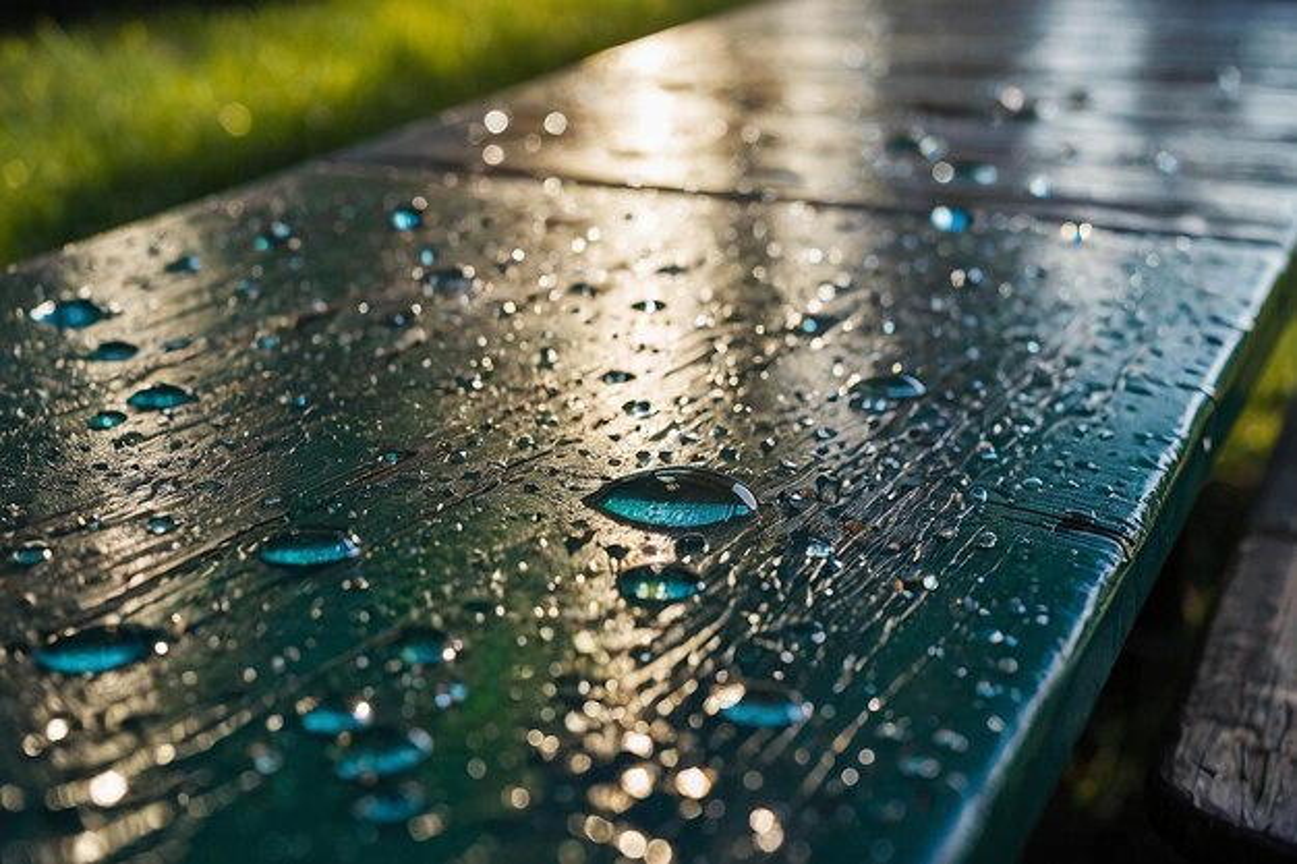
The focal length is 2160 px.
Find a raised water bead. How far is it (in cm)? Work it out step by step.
Location: (674, 498)
Edge pixels: (587, 498), (755, 498)
Size in pixels = 755 - 587 = 168 px
Actual size ≈ 1.8 cm
Distance from the camera = focal length × actual size / size in pixels = 2160 × 1.8 / 168 = 23.1 cm
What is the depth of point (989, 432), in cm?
25.5
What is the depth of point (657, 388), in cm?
26.5
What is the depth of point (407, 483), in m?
0.237
